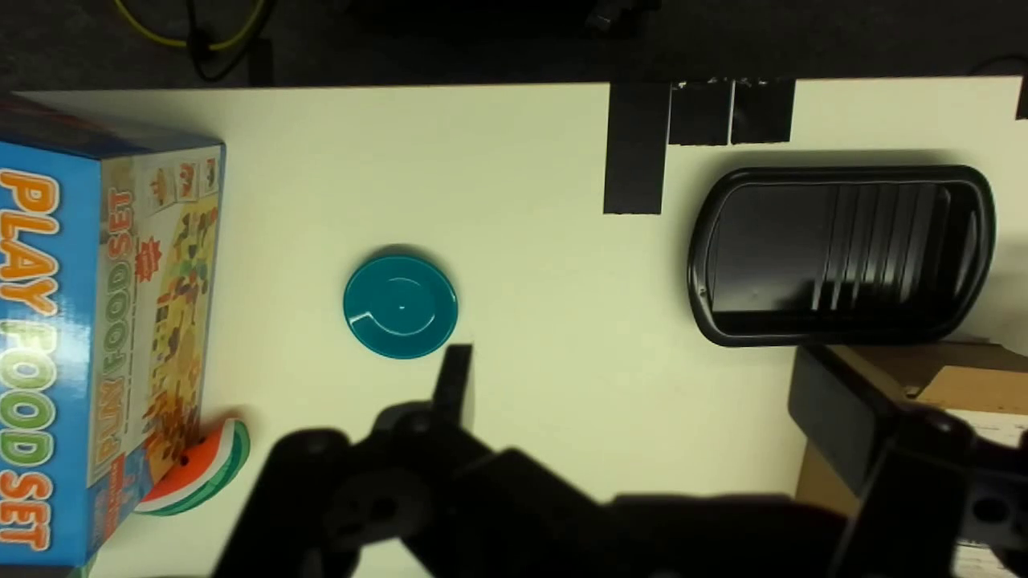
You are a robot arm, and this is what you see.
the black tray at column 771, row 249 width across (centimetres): 15.0
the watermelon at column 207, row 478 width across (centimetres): 4.1
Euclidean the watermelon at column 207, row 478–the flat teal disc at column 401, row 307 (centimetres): 22.8
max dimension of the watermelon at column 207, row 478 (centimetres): 10.9
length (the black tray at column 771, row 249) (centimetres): 25.2
